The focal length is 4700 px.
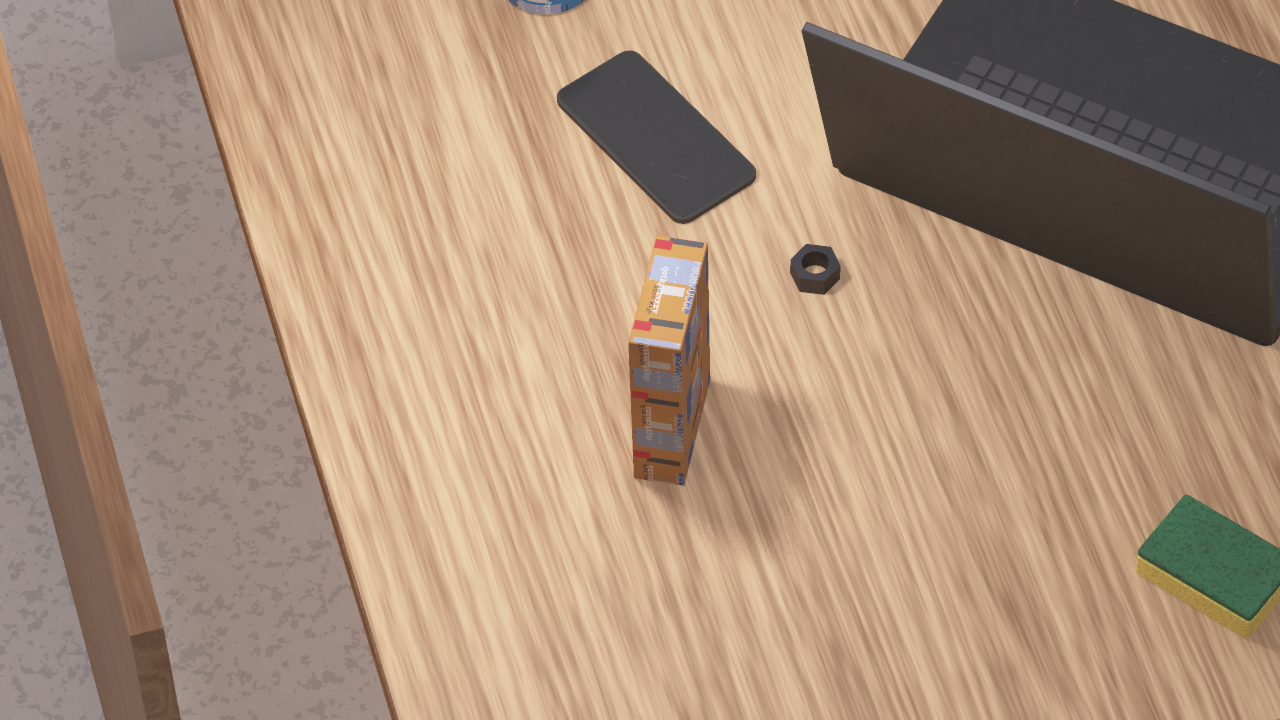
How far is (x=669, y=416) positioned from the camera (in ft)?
10.744

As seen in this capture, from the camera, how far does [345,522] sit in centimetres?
332.9

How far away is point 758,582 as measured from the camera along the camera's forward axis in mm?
3291

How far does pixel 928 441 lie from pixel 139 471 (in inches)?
39.94

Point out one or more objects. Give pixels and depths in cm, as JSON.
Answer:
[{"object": "box", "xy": [670, 360], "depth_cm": 322.1}, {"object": "phone", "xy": [656, 136], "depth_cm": 352.1}]

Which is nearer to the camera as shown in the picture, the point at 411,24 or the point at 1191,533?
the point at 1191,533

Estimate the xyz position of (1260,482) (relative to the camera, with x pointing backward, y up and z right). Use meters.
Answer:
(-3.332, -0.087, 0.440)

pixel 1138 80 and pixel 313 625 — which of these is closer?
pixel 1138 80

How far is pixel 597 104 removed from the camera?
3540mm

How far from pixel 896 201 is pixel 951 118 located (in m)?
0.189

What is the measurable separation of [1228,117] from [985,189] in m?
0.232

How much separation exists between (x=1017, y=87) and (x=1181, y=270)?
253 mm

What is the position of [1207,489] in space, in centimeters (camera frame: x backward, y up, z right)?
(-332.9, -9.2, 40.2)

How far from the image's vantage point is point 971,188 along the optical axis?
3406 millimetres

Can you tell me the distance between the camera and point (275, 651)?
402.4 centimetres

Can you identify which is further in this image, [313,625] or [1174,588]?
[313,625]

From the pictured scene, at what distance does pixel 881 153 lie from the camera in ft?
11.255

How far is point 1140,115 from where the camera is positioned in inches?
138.48
